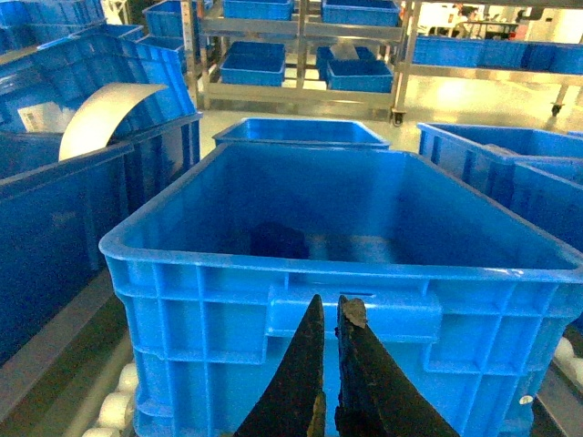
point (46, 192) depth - 39.0cm
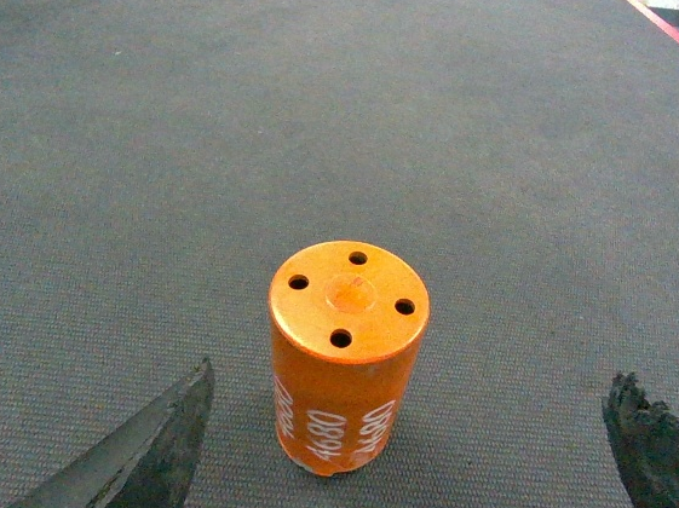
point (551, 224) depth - 29.8cm
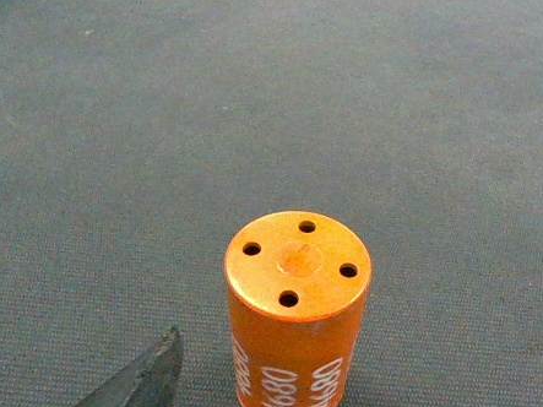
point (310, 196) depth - 29.7cm
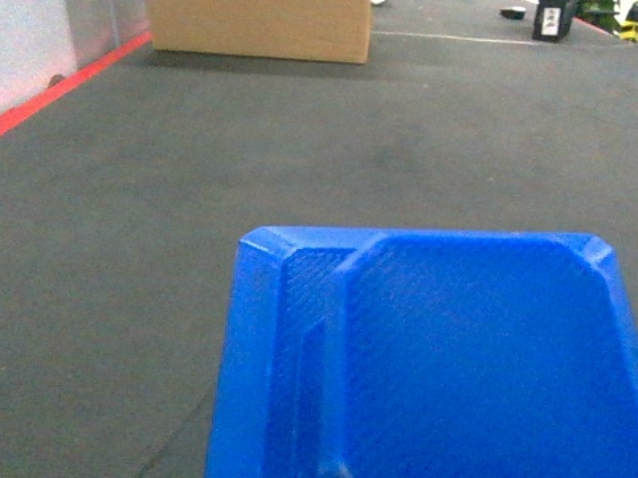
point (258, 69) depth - 107.2cm
